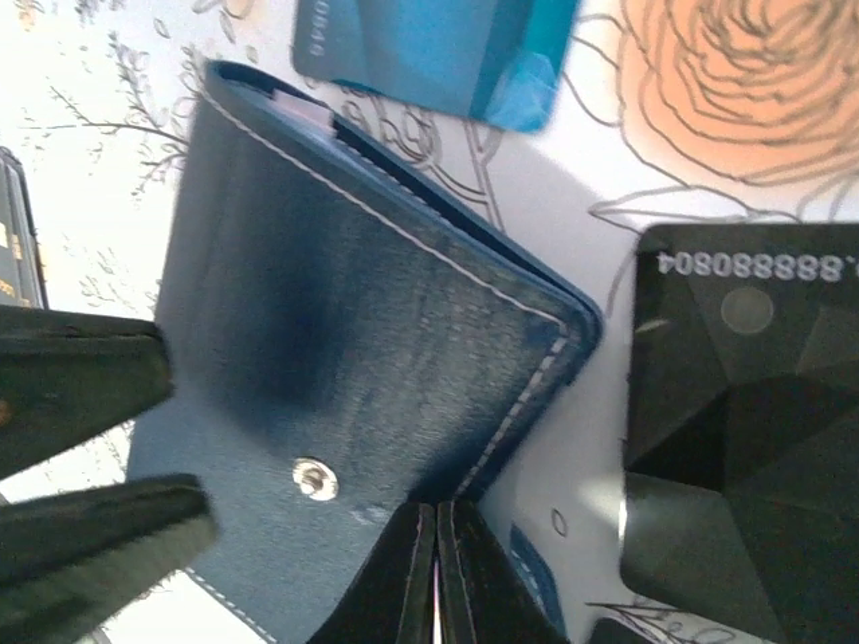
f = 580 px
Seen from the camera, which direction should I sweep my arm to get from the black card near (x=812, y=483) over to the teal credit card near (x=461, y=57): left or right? left
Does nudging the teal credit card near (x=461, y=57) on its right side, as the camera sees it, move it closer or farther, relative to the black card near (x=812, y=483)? farther
